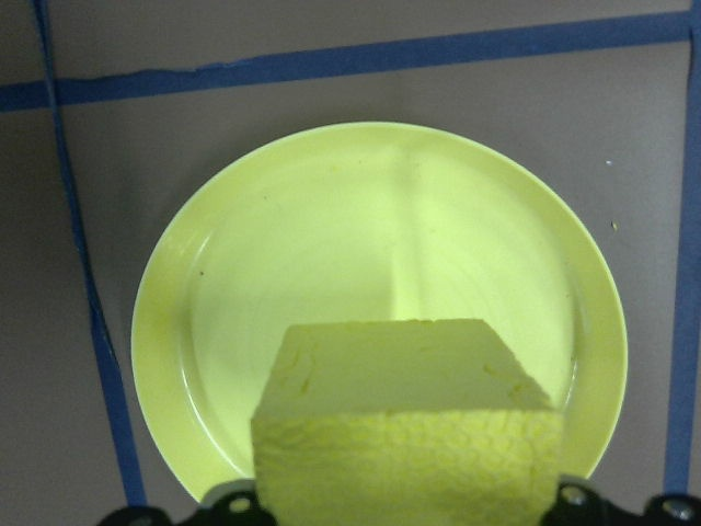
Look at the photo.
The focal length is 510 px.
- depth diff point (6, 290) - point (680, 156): 0.031 meters
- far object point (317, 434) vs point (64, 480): point (64, 480)
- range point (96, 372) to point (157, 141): 0.110 meters
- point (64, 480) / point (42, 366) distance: 0.061 meters
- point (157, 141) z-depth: 0.205 meters
